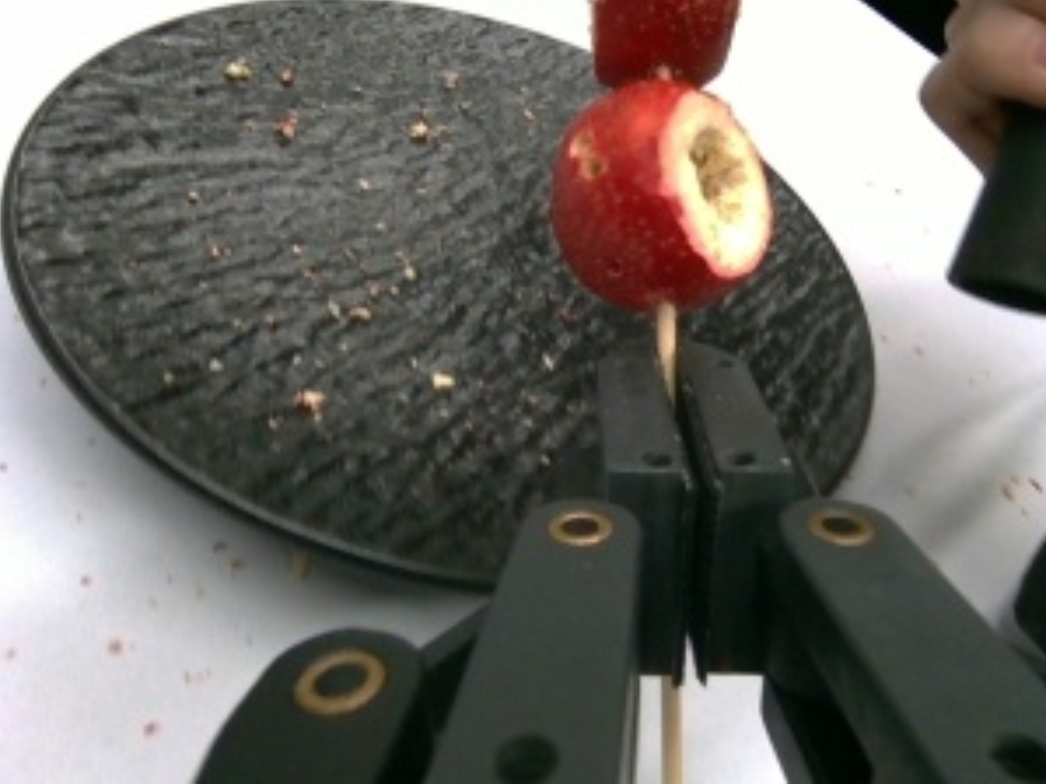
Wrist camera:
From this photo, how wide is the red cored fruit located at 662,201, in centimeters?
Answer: 2.6 centimeters
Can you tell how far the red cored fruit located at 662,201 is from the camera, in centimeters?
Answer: 8.6 centimeters
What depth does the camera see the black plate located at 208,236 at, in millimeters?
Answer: 168 millimeters
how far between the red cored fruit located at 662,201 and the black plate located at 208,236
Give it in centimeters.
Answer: 12.5 centimeters
